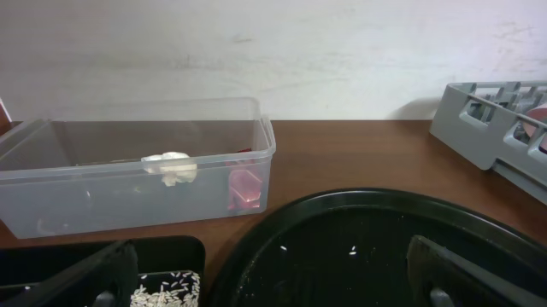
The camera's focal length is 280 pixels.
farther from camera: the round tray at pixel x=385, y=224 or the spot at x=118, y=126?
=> The spot at x=118, y=126.
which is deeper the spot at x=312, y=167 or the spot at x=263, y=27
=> The spot at x=263, y=27.
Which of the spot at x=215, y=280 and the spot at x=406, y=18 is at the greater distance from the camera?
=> The spot at x=406, y=18.
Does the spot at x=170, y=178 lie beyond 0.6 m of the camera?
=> No.
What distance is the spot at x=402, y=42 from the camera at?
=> 0.557 m.
